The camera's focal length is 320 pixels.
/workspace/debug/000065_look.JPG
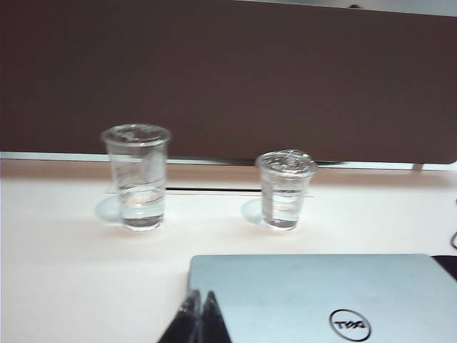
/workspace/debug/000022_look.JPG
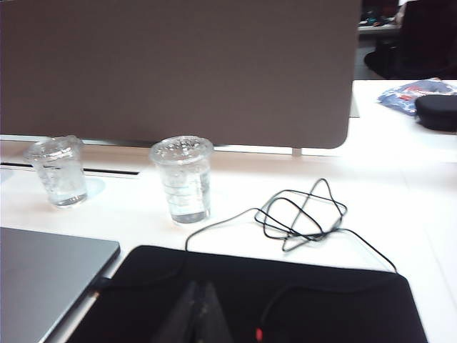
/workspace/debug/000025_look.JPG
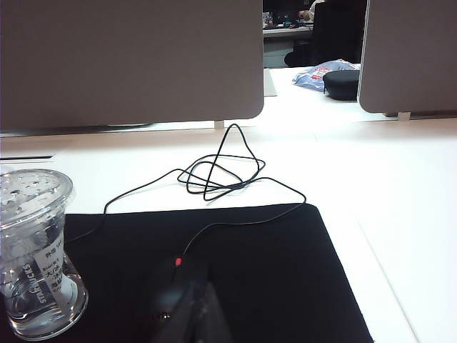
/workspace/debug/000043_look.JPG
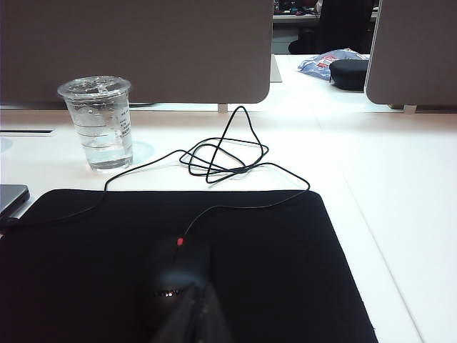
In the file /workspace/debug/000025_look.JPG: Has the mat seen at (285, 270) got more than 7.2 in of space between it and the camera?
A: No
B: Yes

B

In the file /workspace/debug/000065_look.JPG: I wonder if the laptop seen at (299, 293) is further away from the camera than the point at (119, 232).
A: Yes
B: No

B

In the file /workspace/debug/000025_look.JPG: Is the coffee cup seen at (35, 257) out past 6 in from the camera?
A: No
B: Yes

B

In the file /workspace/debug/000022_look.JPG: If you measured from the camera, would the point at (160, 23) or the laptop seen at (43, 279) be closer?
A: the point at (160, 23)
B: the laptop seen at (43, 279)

B

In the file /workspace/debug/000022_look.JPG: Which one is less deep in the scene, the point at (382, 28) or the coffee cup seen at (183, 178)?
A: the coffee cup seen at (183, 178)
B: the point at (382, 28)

A

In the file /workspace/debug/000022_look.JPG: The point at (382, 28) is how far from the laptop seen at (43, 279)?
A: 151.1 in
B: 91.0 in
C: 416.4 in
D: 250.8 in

A

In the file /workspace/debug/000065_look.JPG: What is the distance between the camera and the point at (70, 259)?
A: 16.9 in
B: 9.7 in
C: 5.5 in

A

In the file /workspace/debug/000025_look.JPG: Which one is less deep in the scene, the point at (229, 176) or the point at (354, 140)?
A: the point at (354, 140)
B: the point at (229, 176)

B

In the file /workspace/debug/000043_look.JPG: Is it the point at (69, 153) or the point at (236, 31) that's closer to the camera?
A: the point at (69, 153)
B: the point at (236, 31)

A

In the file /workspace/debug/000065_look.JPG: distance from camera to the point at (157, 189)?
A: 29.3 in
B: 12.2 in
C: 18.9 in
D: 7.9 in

C

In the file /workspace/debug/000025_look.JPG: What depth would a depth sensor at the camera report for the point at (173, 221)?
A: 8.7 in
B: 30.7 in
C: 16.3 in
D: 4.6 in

C

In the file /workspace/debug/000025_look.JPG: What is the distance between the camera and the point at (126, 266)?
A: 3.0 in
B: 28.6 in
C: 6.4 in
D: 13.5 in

D

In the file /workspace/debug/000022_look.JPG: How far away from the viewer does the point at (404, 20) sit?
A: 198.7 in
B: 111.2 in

B

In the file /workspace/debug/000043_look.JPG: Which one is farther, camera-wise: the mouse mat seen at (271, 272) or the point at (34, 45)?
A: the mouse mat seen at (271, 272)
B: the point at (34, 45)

B

